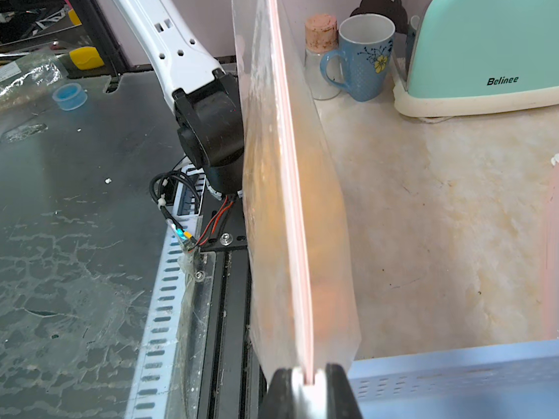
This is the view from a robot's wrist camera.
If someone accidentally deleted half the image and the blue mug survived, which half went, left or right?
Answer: left
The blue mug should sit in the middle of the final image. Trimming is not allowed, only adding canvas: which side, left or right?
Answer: right
